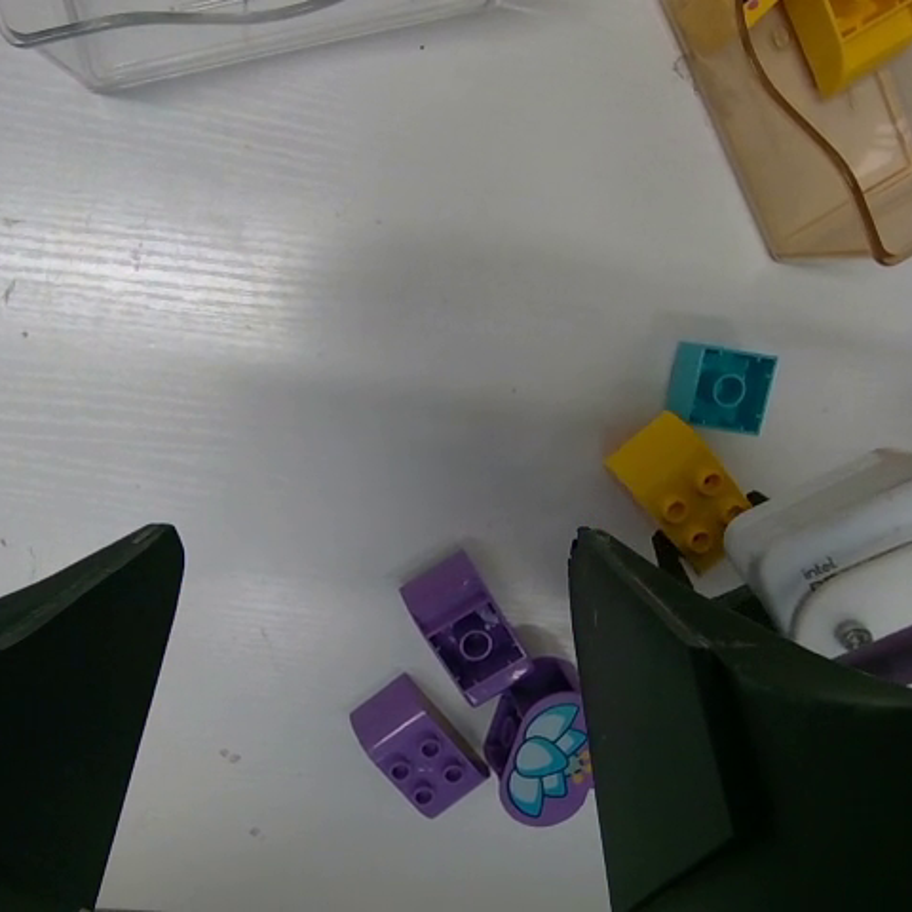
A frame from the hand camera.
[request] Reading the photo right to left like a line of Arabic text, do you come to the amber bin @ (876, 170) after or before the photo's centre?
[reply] Before.
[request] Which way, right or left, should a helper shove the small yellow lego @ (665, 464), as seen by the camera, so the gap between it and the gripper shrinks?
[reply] Left.
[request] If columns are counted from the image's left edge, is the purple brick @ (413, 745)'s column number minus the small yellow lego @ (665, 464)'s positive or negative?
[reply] Negative.
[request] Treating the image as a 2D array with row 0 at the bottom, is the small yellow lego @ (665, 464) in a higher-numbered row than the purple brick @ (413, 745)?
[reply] Yes.
